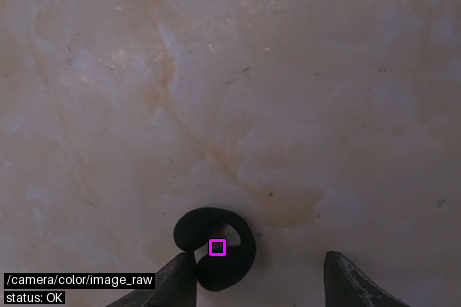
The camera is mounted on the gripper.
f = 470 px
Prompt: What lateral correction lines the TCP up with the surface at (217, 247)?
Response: 1.4 cm to the left

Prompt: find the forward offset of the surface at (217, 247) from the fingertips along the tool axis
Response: 0.7 cm

